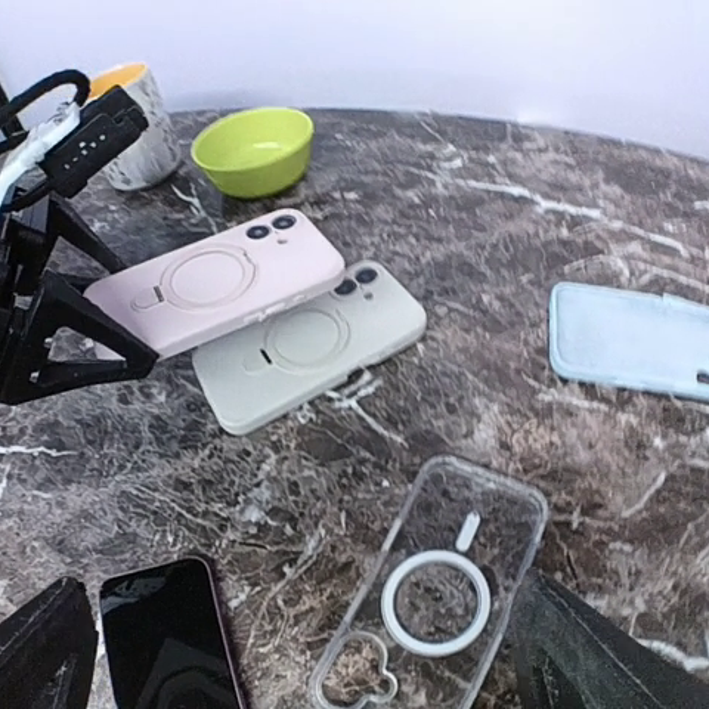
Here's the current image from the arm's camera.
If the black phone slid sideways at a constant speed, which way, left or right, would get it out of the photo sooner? left
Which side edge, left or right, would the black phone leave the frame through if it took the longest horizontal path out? right
